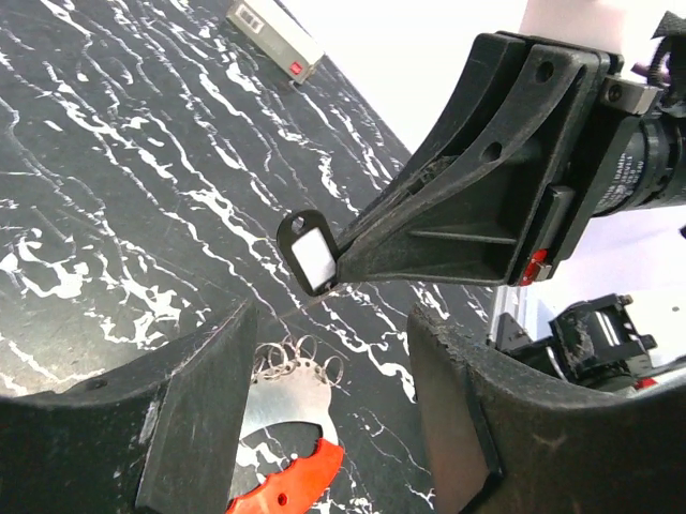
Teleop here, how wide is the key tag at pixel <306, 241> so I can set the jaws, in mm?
~22 millimeters

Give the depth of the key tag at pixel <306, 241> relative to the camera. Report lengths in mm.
~167 millimeters

